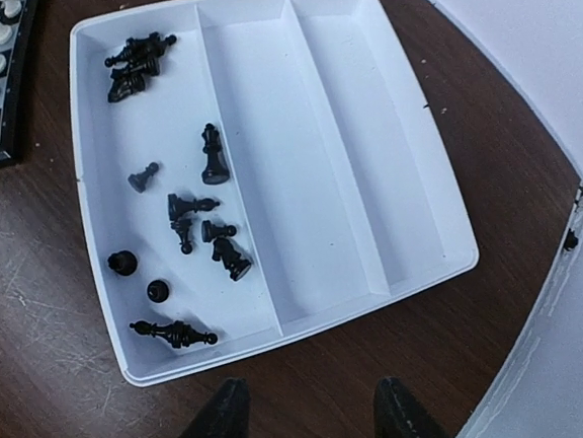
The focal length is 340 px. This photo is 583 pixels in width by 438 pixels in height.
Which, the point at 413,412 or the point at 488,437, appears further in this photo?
the point at 488,437

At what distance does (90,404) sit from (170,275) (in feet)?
0.406

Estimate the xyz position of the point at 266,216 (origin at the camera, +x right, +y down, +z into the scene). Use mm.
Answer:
(-18, -2, 254)

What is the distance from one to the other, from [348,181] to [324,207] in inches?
1.07

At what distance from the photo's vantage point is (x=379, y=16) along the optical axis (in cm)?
27.6

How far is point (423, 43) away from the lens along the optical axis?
0.327 metres

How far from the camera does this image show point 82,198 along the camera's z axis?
192 mm

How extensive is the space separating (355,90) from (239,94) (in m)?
0.106

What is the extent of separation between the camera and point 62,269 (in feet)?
0.715

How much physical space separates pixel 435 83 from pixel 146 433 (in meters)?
0.415

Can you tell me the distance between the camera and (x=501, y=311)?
11.41 inches

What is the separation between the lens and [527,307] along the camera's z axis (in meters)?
0.299

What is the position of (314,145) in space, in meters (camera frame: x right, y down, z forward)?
(0.018, -0.059, 0.272)

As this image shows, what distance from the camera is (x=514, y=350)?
288mm

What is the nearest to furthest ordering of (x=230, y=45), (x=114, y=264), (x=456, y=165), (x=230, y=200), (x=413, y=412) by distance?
(x=413, y=412)
(x=114, y=264)
(x=230, y=200)
(x=230, y=45)
(x=456, y=165)

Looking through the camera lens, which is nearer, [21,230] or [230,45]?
[21,230]

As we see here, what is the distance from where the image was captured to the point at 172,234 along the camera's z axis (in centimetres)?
23.8

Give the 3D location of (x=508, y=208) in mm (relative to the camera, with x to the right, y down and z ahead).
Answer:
(228, -10, 312)

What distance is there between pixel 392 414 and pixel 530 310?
32.5cm

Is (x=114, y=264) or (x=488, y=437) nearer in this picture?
(x=114, y=264)

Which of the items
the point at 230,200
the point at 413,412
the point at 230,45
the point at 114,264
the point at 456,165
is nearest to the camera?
the point at 413,412

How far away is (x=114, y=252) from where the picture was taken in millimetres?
226

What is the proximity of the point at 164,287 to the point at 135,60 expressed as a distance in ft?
0.593
